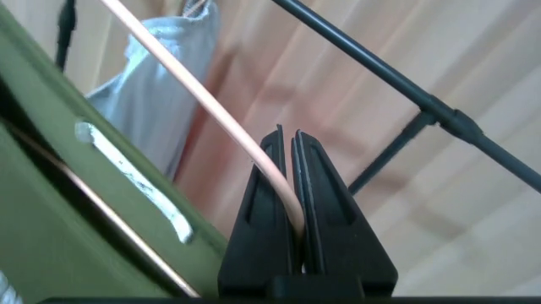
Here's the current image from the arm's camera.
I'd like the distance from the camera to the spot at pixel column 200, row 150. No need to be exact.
86 centimetres
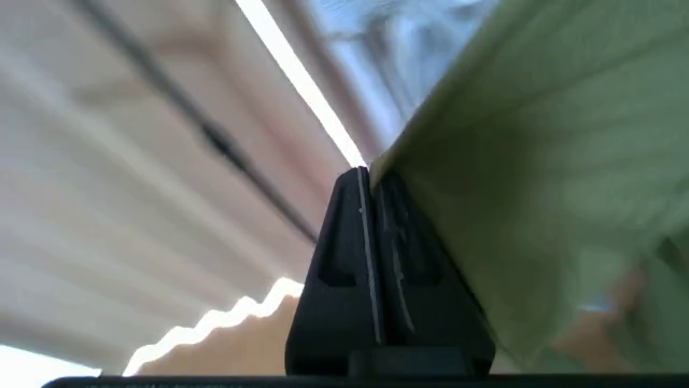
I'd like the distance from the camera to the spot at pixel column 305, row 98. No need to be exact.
75 centimetres
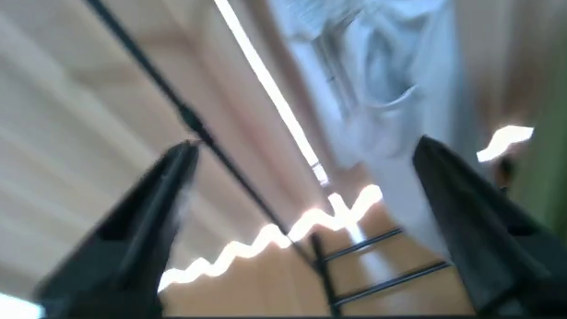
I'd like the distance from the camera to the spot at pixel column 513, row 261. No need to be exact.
9 centimetres
